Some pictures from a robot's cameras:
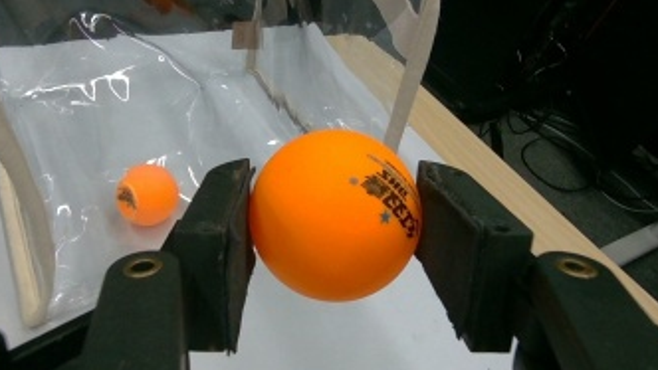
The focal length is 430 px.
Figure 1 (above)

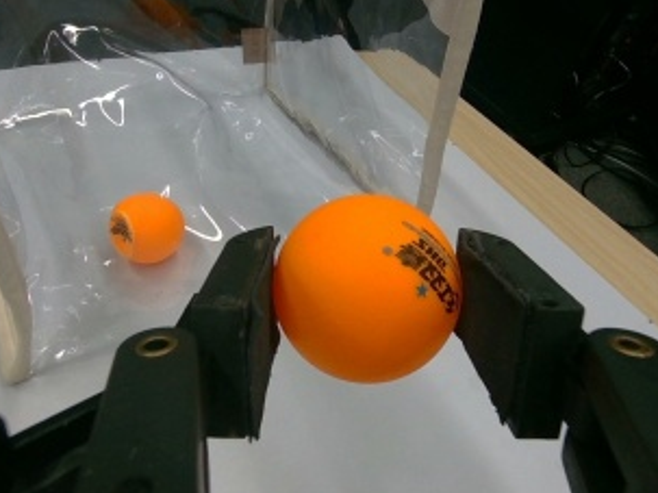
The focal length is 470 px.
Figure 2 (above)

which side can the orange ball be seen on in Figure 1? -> left
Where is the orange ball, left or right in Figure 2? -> left
